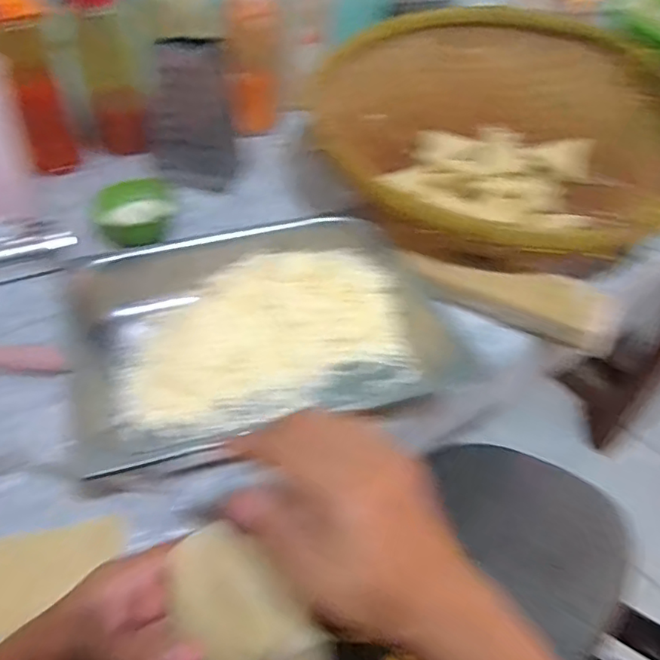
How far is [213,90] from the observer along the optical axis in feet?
2.483

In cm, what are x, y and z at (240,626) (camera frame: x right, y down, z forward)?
(-4.3, 14.3, 26.8)

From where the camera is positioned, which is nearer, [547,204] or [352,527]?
[352,527]

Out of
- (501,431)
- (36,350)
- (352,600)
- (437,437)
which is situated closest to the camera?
(352,600)

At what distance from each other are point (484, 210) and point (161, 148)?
1.405 ft

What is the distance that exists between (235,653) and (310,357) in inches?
11.59

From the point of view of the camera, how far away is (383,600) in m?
0.236

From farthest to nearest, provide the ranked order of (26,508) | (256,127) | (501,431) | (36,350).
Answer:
1. (501,431)
2. (256,127)
3. (36,350)
4. (26,508)

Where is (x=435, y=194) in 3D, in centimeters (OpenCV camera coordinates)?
(11.6, -14.9, 65.8)

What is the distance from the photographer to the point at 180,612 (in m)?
0.273

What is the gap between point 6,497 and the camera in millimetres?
425

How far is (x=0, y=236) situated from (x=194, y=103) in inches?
11.90

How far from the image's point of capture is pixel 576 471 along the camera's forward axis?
128.8 centimetres

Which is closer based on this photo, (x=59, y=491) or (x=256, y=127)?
(x=59, y=491)

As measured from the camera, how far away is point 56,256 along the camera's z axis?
0.597 m

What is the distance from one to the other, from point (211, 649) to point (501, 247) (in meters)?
0.453

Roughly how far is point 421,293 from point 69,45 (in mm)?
567

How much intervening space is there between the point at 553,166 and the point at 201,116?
1.513 ft

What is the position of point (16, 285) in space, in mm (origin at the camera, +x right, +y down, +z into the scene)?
(-330, -45, 583)

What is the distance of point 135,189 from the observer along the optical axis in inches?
26.65

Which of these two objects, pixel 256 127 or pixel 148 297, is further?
pixel 256 127

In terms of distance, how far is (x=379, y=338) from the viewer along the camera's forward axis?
54.9 centimetres

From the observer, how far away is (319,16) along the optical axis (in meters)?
0.900
